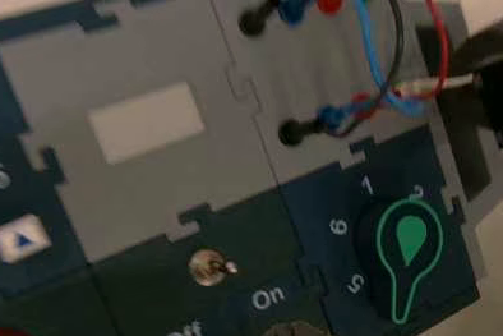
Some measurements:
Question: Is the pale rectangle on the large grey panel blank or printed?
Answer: It appears blank.

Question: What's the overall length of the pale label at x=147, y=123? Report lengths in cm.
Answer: 4.8 cm

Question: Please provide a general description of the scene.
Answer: The photograph shows a tilted view of a control panel made of interlocking grey and dark sections. A rotary knob with numbered positions and a small metal toggle switch are mounted on the dark sections, while several coloured cables and connectors are visible towards the top right.

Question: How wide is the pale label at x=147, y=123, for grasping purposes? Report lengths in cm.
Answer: 2.6 cm

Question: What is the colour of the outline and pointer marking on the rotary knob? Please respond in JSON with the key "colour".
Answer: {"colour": "green"}

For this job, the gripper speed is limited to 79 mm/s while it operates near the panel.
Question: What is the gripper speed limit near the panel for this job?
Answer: The gripper speed limit near the panel is 79 mm/s.

